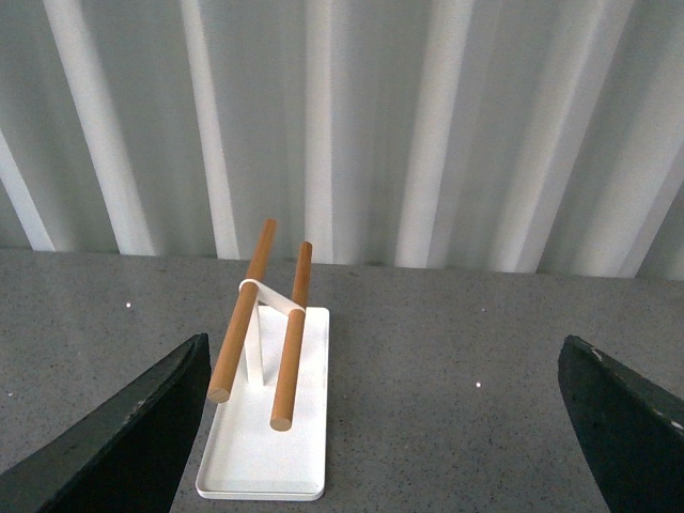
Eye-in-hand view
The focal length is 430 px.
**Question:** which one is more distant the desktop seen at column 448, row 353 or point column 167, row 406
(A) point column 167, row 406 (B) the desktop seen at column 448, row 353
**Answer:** (B)

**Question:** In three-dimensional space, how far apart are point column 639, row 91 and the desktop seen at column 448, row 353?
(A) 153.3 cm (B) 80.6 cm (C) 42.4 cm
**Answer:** (C)

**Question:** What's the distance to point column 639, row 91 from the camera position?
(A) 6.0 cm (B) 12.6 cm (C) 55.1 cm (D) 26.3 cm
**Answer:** (C)

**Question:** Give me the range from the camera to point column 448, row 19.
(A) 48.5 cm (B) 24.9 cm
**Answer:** (A)

